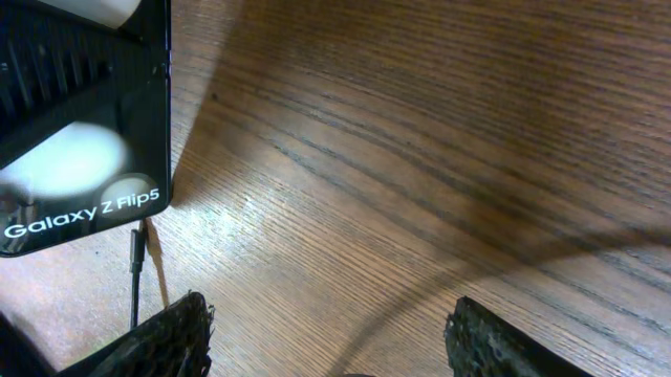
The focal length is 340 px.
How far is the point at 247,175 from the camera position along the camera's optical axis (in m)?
0.153

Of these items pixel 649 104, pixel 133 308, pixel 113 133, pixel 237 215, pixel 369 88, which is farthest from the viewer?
pixel 133 308

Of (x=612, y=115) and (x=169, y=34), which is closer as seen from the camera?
(x=612, y=115)

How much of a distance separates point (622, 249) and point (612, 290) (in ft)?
0.040

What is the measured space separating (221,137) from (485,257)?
0.393 ft

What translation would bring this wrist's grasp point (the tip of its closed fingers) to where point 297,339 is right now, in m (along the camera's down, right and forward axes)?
(0.036, -0.016, 0.063)

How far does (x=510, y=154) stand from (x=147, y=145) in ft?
0.473

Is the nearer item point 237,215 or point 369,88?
point 369,88

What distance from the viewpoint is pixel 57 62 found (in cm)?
10.2

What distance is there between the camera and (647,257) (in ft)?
0.289

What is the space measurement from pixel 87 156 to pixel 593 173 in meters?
0.174

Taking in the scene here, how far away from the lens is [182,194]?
0.178m

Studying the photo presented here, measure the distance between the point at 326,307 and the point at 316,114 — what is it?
80mm

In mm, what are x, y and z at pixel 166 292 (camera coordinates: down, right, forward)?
(64, -101, 205)

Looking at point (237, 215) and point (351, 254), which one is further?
point (237, 215)

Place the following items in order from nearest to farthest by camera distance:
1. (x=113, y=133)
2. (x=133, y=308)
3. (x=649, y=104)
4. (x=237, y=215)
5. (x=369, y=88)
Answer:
(x=649, y=104) → (x=369, y=88) → (x=113, y=133) → (x=237, y=215) → (x=133, y=308)

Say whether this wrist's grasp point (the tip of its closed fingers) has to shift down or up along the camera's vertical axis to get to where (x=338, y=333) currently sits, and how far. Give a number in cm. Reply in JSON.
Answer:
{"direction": "down", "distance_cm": 2.7}

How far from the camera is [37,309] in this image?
1.059 ft

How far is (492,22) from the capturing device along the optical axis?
0.095 meters

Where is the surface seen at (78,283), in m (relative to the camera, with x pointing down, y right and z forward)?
(0.076, -0.201, 0.266)

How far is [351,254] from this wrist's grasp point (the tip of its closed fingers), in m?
0.040

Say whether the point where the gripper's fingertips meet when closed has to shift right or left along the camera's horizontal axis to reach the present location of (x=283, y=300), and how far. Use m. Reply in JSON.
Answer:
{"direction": "left", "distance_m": 0.022}

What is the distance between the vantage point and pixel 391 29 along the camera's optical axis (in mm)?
109

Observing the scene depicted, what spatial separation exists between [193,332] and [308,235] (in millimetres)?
64

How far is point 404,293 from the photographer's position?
0.125m

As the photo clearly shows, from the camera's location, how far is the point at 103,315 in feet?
0.836

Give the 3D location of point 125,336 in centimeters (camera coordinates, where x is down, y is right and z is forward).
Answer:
(3.0, -4.1, 6.7)
